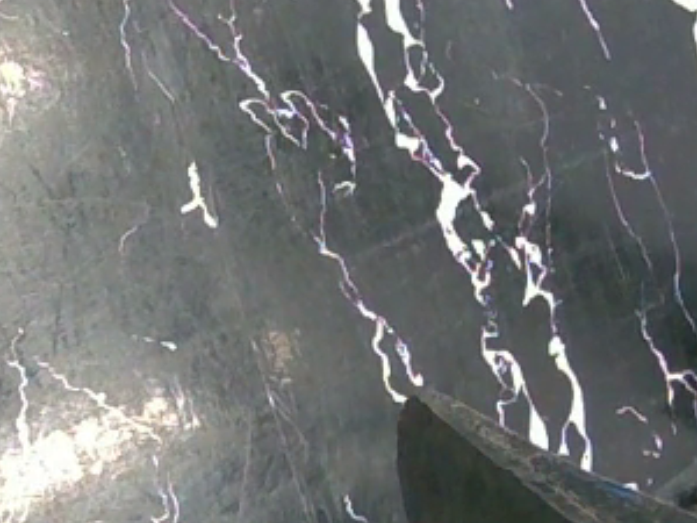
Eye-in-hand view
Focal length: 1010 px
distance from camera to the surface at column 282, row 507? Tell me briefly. Its depth is about 24.6 cm.
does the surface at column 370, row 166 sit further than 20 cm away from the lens Yes
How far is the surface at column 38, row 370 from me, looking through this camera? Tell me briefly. Roughly 20.9 cm from the viewpoint.
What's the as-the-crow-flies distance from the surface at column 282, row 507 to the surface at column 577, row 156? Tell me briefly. Around 14.7 cm, point to point.
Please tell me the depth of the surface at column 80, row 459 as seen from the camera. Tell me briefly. About 21.3 cm.
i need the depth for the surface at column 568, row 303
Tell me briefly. 31.7 cm or so.
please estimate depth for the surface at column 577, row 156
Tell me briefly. The camera is 32.7 cm from the surface at column 577, row 156.
